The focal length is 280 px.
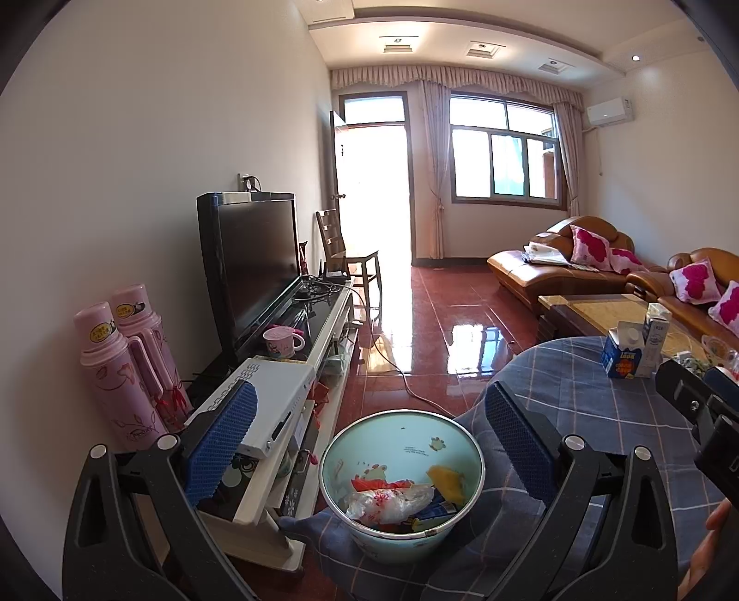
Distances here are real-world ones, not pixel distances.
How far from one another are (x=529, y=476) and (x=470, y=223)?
12.551 ft

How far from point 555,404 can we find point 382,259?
11.457 ft

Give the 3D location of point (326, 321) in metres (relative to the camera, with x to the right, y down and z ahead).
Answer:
(-0.180, 0.073, 1.182)

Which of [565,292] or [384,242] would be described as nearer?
[565,292]

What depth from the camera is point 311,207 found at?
2.254m

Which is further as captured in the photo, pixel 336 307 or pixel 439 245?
pixel 439 245

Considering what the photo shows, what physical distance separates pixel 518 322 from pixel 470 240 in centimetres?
182.8

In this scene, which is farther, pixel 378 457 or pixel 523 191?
pixel 523 191

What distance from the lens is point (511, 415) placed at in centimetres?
8.5

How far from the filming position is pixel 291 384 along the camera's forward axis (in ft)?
2.264

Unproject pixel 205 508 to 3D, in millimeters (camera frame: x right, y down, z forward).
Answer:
(-313, 389, 369)

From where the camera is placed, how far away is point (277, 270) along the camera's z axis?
114.1 cm

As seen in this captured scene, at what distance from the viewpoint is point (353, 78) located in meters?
2.815

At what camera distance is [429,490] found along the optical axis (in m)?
0.331

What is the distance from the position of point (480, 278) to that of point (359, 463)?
10.090 feet

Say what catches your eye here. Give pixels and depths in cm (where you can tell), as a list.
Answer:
- crumpled clear plastic bag (390, 502)
- red wrapper (377, 484)
- pale green bin (401, 481): 38.8 cm
- yellow scrap (446, 479): 36.1 cm
- TV (252, 268): 89.4 cm

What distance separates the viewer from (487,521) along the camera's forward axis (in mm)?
250

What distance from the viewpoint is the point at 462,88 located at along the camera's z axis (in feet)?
9.308
